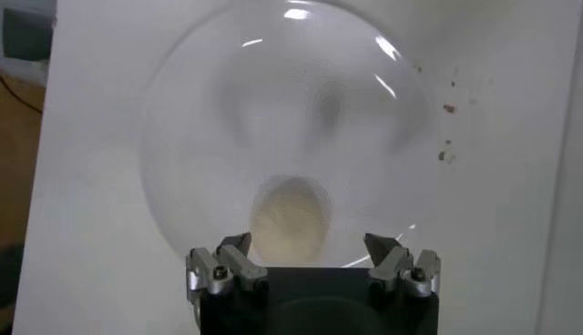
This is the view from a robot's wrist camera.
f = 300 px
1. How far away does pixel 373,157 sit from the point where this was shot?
34 centimeters
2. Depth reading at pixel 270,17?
31 centimeters
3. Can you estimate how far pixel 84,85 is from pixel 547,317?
61 centimeters
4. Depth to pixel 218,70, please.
32 centimeters
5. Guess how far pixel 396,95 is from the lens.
34 centimeters
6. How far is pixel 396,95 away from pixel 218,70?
20 centimeters
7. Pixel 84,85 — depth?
32 centimeters
